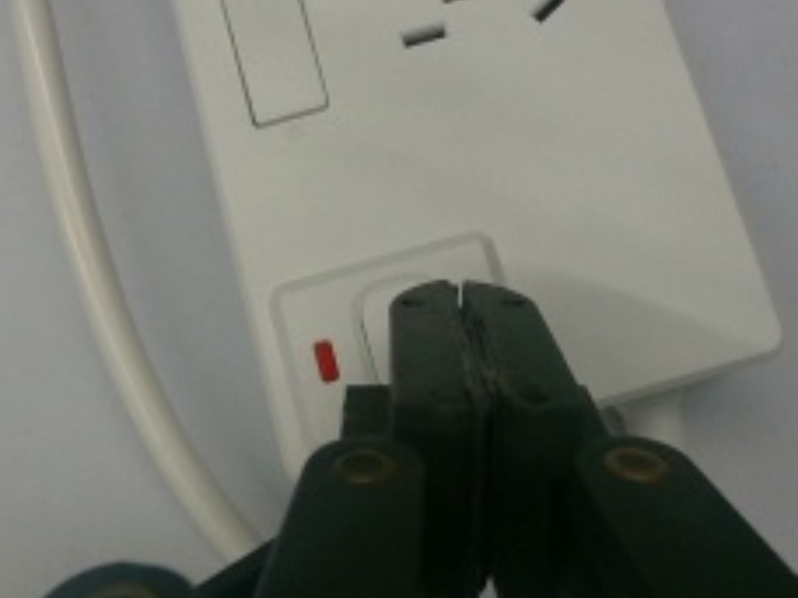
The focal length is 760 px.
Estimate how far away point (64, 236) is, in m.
0.131
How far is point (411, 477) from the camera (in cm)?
7.0
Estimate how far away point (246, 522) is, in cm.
13.3
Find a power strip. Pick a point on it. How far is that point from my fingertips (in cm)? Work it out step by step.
Where the fingertips would meet: at (450, 344), depth: about 11.2 cm
Power strip: at (456, 124), depth: about 13.0 cm
Forward = object depth - fingertip depth = 13.0 - 11.2 = 1.8 cm
Right of the fingertips: about 0.2 cm
Down from the fingertips: about -3.7 cm
Straight-line distance = sqrt(forward^2 + right^2 + down^2) = sqrt(1.8^2 + 0.2^2 + (-3.7)^2) = 4.1 cm
